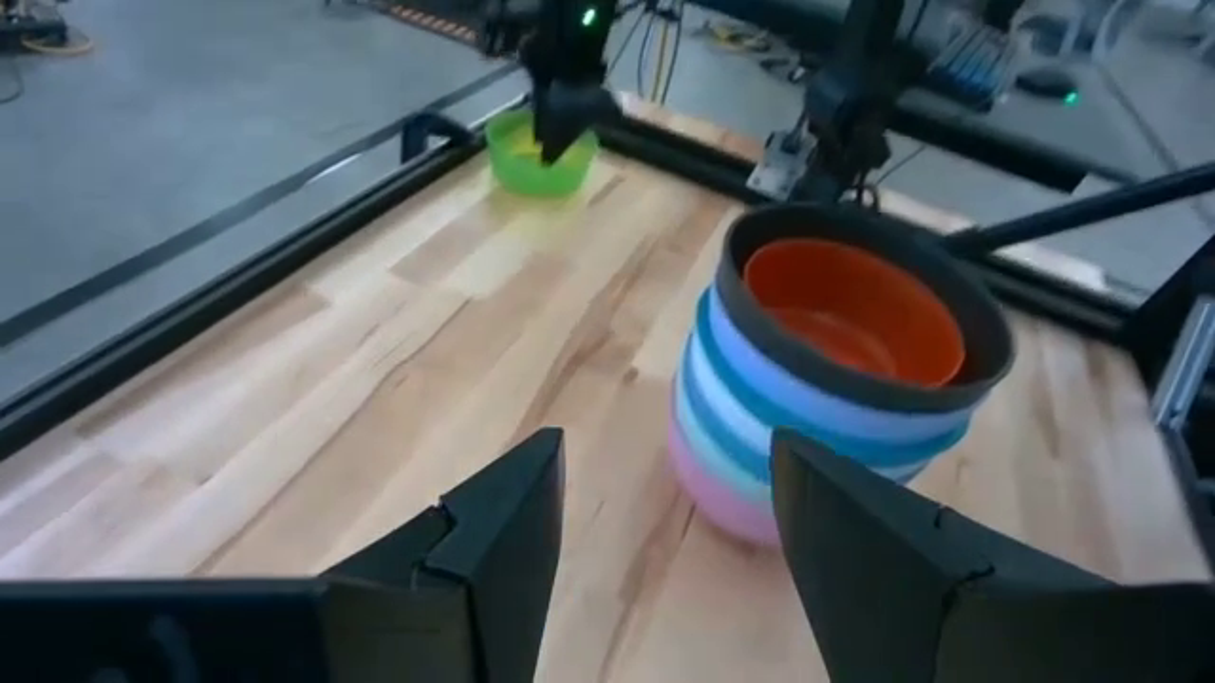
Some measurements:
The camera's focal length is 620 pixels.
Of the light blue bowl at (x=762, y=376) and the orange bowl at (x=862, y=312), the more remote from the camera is the orange bowl.
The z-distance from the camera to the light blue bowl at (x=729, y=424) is 0.313 m.
